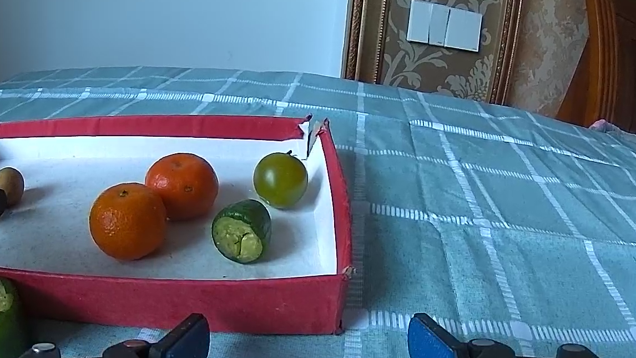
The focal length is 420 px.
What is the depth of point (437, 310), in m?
0.20
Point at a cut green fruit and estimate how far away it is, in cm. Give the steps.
Pixel: (241, 228)
Edges: (241, 200), (241, 262)
Span in the image = 262 − 200 = 62 px
Actual span ≈ 3.2 cm
Depth = focal length × actual span / span in the image = 420 × 3.2 / 62 = 21.7 cm
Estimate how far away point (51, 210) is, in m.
0.24
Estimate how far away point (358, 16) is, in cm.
73.7
